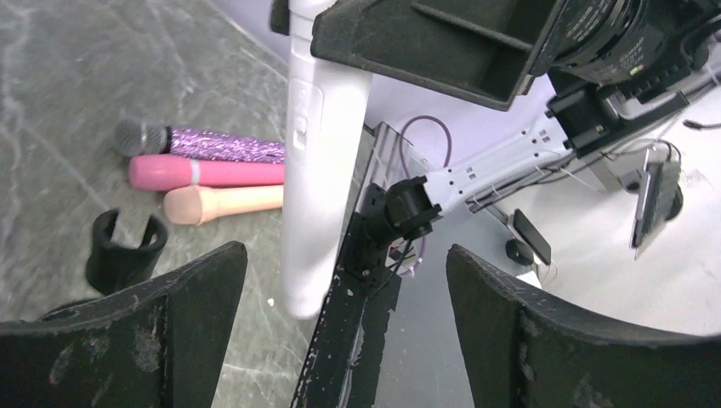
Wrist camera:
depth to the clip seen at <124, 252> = 211 mm.
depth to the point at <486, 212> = 939 mm.
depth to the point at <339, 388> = 485 mm.
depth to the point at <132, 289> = 95 mm.
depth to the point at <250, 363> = 431 mm.
